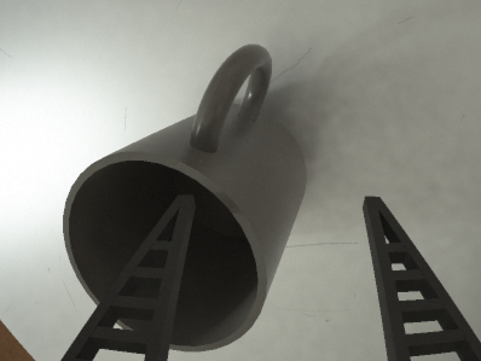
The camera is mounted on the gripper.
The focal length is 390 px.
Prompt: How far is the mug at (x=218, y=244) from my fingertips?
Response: 113 mm

